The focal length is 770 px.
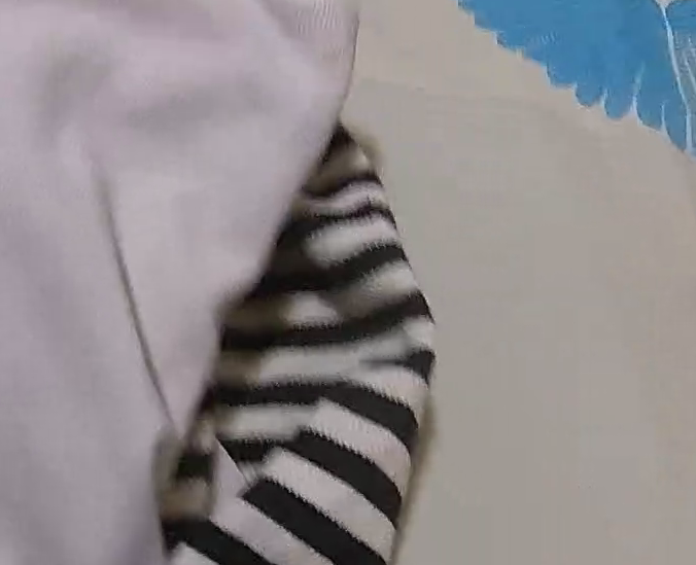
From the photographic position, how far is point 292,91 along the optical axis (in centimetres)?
17.0

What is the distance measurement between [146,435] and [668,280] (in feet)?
0.61

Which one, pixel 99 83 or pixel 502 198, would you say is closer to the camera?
pixel 99 83

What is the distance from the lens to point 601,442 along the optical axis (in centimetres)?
20.8

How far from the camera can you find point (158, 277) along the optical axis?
144 mm

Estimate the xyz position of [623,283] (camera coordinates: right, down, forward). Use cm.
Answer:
(9.0, -0.3, 24.2)

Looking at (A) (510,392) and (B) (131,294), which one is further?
(A) (510,392)

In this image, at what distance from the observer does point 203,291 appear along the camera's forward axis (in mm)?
146

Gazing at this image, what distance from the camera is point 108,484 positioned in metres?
0.13

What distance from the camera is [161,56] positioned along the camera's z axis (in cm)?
16.5

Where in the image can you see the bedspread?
[676,349]

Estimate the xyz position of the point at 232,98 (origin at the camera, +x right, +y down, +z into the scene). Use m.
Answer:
(-0.024, -0.041, 0.166)

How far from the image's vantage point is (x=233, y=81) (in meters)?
0.17

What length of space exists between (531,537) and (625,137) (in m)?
0.17

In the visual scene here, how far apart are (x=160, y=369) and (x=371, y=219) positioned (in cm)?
7.8

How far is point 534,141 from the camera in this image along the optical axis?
0.28 metres
